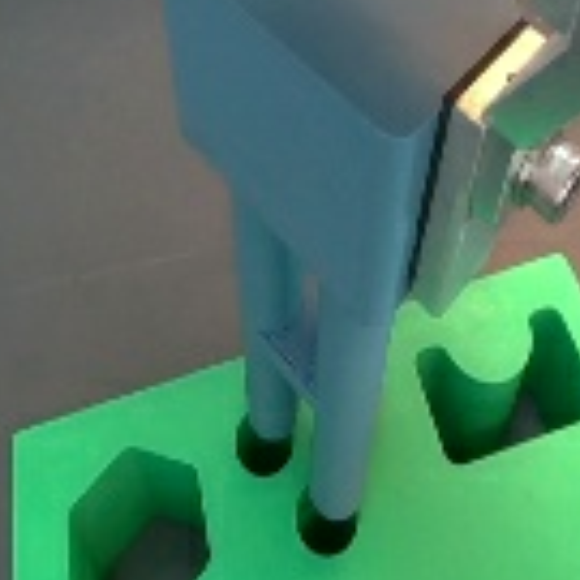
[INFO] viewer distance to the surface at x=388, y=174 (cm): 12.6
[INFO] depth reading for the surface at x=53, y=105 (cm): 41.4
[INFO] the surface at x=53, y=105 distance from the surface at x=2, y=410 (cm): 16.1
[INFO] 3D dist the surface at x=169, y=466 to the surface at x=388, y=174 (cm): 15.9
